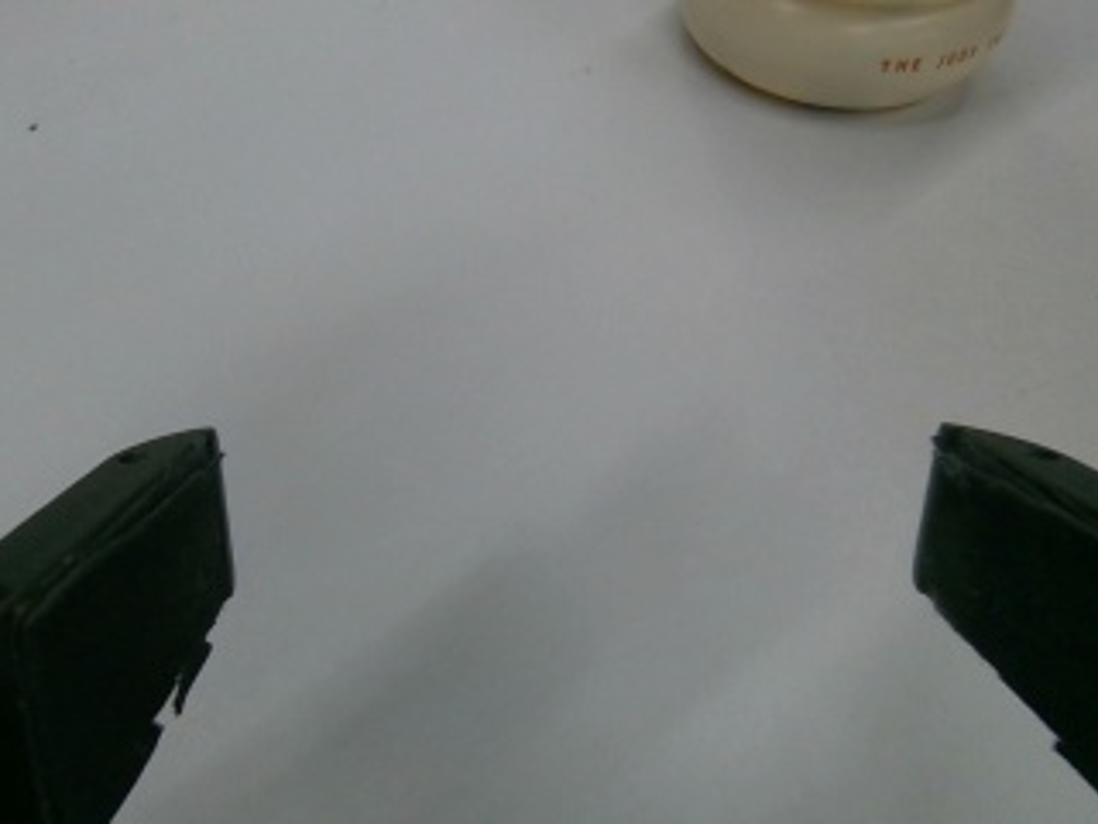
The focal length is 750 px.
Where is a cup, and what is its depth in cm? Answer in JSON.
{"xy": [845, 53], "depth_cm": 20.9}
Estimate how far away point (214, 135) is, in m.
0.228
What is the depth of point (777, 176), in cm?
21.6
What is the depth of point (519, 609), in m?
0.147
